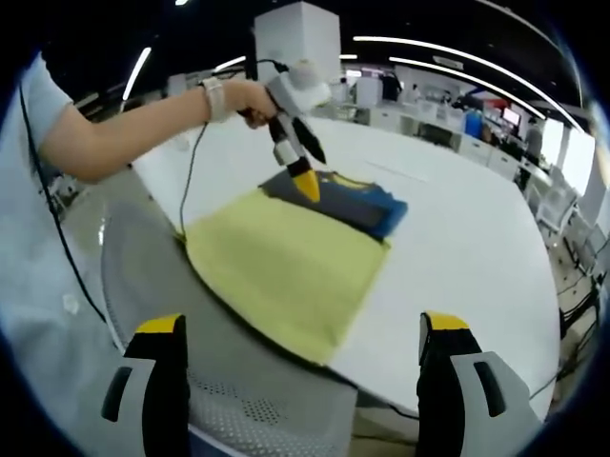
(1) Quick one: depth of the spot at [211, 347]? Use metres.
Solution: Approximately 0.215 m
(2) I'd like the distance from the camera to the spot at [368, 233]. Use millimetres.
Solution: Approximately 369 mm
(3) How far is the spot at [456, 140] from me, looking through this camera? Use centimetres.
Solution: Approximately 192.7 cm
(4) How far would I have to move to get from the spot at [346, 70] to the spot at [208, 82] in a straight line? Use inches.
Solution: Approximately 248.0 in
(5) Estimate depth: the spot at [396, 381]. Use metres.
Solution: Approximately 0.171 m
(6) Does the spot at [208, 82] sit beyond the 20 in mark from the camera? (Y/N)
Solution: N
